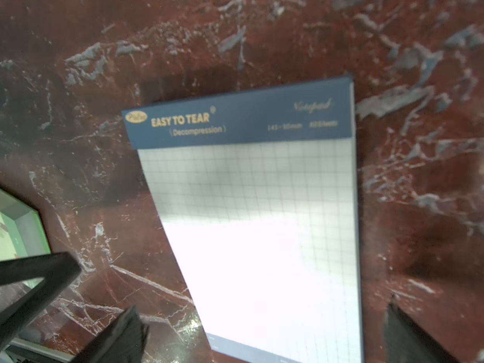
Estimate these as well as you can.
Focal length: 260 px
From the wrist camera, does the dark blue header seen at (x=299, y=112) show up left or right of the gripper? right
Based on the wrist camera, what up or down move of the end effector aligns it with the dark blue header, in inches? up 2.6
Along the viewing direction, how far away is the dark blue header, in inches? 3.4
